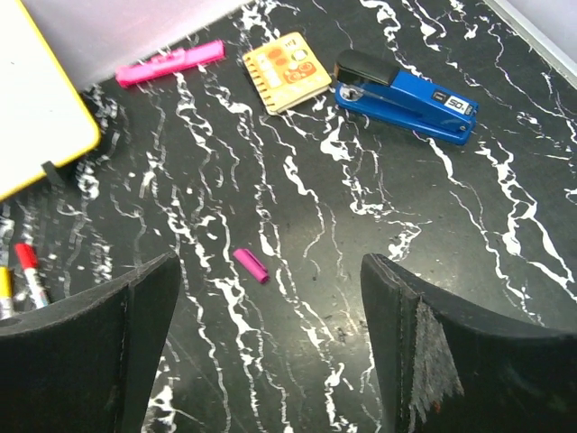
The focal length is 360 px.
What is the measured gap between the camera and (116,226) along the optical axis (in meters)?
0.42

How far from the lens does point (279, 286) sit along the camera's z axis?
345 millimetres

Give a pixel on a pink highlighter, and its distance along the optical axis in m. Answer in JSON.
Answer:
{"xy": [172, 63], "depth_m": 0.488}

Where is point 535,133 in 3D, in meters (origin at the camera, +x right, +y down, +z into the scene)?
(0.238, -0.083, 0.339)

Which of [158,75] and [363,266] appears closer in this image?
[363,266]

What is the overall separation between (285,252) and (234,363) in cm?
11.4

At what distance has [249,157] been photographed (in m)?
0.41

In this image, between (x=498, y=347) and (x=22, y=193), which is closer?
(x=498, y=347)

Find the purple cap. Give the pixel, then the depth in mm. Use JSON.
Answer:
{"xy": [251, 265], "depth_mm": 350}

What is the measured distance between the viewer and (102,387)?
0.08m

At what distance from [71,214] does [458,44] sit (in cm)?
50.8

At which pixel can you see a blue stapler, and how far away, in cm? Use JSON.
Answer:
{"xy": [406, 95], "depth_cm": 34.0}

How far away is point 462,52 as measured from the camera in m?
0.39

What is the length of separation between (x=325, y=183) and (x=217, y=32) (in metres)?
0.30

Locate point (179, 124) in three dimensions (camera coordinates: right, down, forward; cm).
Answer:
(-14.1, -12.3, 45.7)

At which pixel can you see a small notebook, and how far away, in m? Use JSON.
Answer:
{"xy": [288, 73], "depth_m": 0.429}

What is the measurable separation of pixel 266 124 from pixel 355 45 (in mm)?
150

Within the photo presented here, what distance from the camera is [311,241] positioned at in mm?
354

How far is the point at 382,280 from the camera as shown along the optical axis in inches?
4.59

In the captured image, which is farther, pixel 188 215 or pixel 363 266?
pixel 188 215

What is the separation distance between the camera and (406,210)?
1.123 feet
